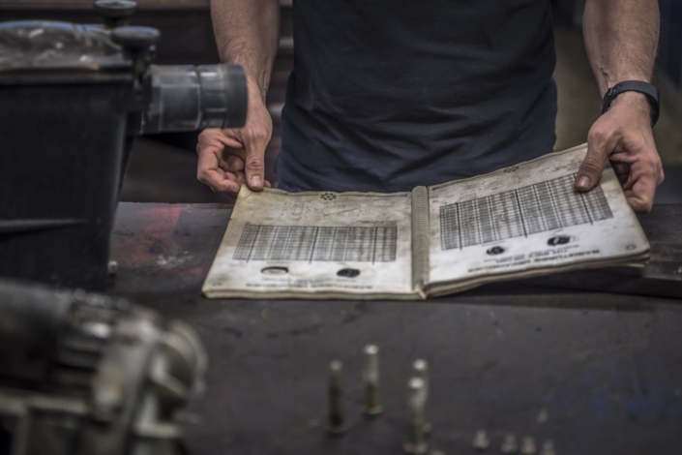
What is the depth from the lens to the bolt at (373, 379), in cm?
159.9
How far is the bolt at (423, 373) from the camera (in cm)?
159.9
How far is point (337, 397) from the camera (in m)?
1.58
